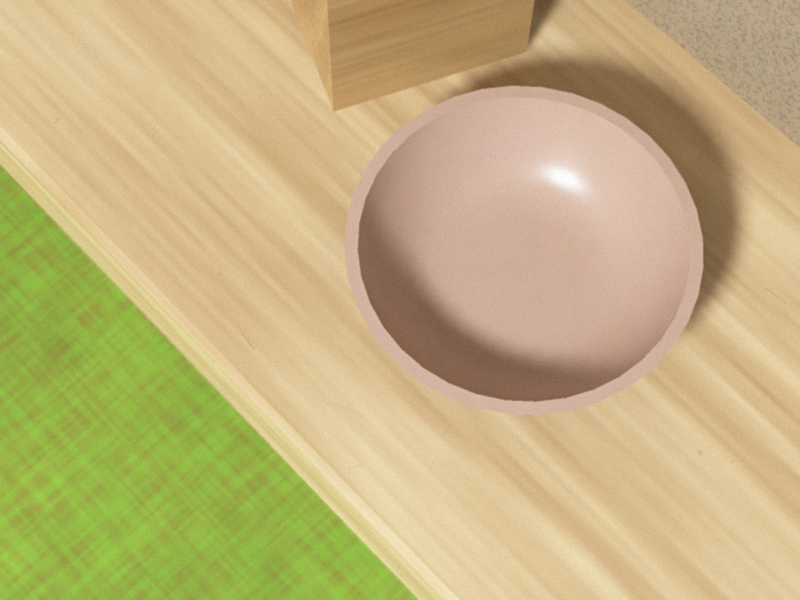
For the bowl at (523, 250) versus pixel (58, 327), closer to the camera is the bowl at (523, 250).
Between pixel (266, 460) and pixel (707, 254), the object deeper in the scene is pixel (266, 460).
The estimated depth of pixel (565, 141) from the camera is 40.7 cm.
